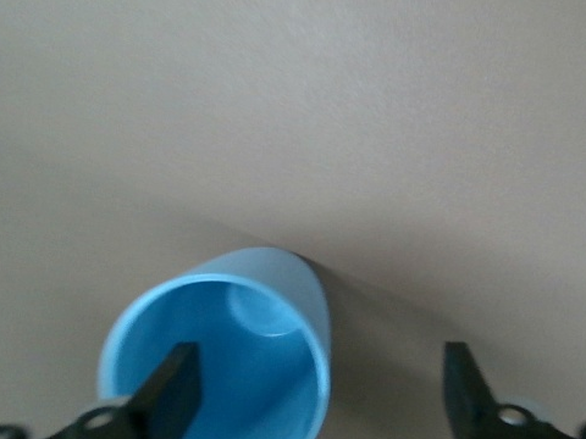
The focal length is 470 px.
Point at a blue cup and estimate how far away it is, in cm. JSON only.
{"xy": [252, 304], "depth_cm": 25.3}
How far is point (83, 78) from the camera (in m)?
0.25
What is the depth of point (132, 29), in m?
0.25
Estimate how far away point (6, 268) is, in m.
0.26
